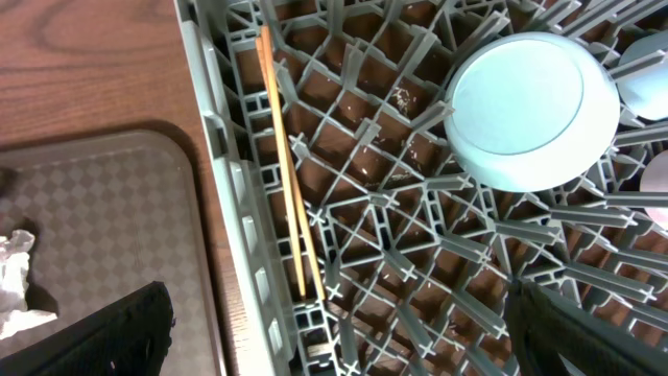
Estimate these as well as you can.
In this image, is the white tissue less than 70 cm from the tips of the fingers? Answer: yes
